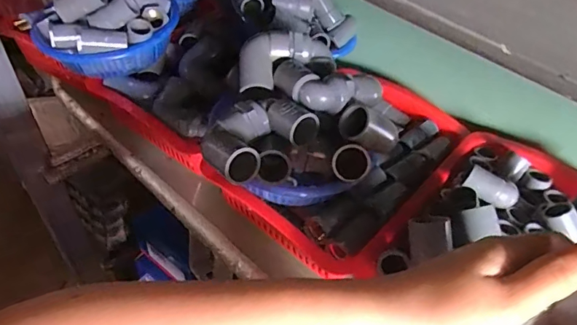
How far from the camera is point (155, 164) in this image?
1.846ft

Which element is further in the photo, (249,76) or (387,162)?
(387,162)

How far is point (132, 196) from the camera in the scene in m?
0.855

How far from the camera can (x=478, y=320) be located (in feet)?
0.752

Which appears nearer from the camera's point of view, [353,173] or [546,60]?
[546,60]

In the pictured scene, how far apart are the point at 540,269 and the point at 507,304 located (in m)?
0.027

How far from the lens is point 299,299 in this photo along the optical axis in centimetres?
24.6

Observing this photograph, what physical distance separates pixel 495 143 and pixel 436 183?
0.377ft

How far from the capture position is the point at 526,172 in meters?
0.501

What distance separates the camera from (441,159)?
1.697 ft

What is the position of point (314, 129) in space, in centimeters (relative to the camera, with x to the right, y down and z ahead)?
(2.3, -2.9, 39.9)

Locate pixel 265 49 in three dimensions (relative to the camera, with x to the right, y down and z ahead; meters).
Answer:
(-0.022, -0.109, 0.434)

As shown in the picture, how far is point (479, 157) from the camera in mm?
514

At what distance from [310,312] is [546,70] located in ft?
0.573

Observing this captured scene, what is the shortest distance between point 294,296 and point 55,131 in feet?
2.894

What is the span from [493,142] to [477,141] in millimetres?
21

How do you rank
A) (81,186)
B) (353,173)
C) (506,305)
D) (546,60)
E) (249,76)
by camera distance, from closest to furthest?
(546,60), (506,305), (353,173), (249,76), (81,186)

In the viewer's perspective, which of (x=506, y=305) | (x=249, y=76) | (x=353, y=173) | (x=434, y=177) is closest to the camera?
(x=506, y=305)

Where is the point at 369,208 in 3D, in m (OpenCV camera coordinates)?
(0.082, 0.047, 0.456)

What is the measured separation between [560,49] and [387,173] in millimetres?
389

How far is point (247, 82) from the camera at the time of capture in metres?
0.436

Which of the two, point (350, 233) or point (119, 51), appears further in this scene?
point (119, 51)

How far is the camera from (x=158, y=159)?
56.1 cm
